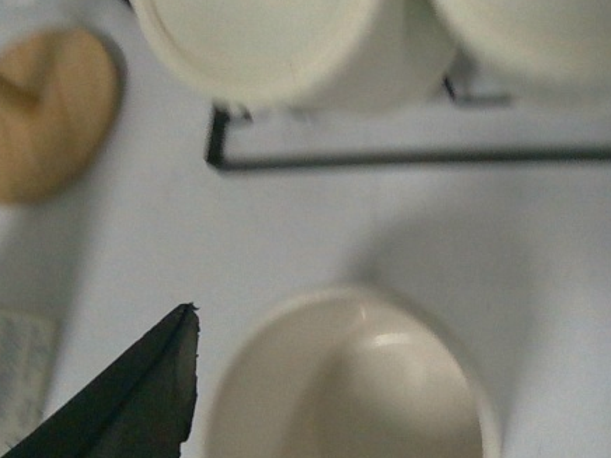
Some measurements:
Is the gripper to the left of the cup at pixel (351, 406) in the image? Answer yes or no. no
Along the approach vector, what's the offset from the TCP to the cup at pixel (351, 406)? around 7.9 centimeters
